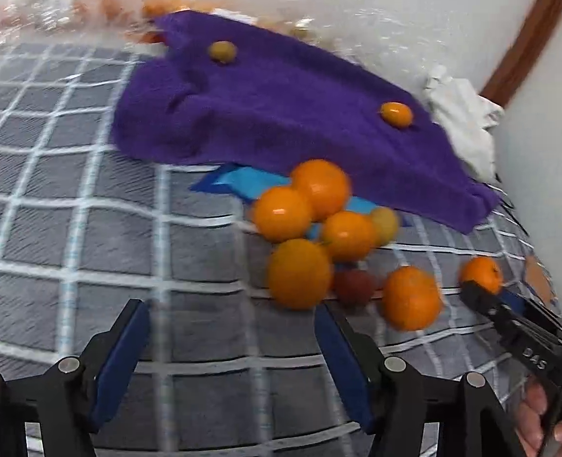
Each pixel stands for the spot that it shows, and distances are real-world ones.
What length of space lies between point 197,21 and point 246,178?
0.688ft

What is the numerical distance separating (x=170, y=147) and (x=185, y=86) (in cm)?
3.7

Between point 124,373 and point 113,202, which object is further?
point 113,202

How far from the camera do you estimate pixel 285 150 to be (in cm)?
19.0

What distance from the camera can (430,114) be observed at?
454 mm

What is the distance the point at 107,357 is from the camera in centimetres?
6.8

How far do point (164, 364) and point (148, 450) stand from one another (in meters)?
0.04

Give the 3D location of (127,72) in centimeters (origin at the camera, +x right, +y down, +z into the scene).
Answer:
(-12.0, -12.9, 19.7)

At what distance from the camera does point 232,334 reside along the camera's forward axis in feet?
0.42

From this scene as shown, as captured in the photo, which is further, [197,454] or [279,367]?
[279,367]

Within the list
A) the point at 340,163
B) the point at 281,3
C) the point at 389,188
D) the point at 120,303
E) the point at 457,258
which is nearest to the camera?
the point at 120,303

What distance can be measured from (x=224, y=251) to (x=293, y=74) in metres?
0.25

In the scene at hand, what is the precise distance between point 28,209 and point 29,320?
0.06 meters

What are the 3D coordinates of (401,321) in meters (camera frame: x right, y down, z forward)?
(0.073, 0.054, 0.163)

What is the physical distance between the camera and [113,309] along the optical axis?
0.360 feet

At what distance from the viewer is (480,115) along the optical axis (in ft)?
1.24

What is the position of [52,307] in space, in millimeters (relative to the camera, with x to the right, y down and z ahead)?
(-95, 35, 97)

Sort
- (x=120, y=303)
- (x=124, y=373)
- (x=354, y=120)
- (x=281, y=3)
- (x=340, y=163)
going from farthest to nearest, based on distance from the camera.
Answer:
1. (x=281, y=3)
2. (x=354, y=120)
3. (x=340, y=163)
4. (x=120, y=303)
5. (x=124, y=373)

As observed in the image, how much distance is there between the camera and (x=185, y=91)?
0.495 feet

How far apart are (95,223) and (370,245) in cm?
15.1

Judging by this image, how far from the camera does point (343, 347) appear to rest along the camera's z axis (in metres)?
0.09

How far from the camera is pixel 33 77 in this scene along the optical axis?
6.21 inches

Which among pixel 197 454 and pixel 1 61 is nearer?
pixel 197 454
